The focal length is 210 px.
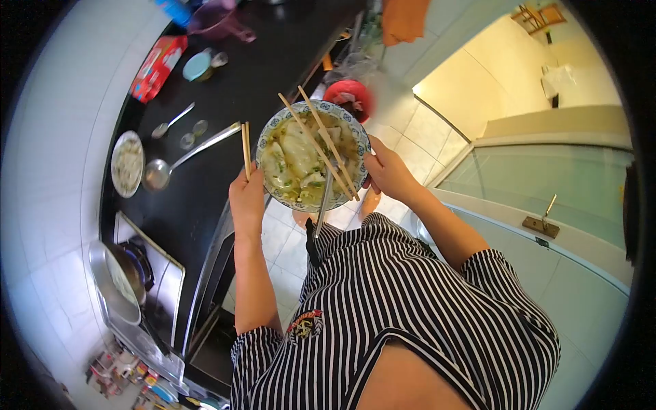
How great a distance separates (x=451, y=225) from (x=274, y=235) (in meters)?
1.166

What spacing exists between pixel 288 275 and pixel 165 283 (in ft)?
3.001

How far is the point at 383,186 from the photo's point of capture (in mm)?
338

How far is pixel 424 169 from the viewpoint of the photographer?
1.238 meters

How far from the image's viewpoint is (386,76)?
95.4 cm

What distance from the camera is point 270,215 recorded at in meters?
1.328

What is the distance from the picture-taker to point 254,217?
0.313 metres

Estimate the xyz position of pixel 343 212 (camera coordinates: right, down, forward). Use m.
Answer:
(0.153, 0.007, 1.326)

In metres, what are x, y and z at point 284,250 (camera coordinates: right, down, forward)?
(-0.231, 0.260, 1.365)

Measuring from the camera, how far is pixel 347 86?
38.10 inches

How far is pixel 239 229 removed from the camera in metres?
0.311

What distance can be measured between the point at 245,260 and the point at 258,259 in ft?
0.073

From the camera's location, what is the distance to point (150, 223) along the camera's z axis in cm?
52.1

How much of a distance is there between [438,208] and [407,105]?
1.120 meters

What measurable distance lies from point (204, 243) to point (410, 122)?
4.265 ft

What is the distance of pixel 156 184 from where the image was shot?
0.456 meters

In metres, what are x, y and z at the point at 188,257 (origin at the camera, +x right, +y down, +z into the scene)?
(-0.411, 0.142, 0.552)

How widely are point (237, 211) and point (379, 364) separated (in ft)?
0.944
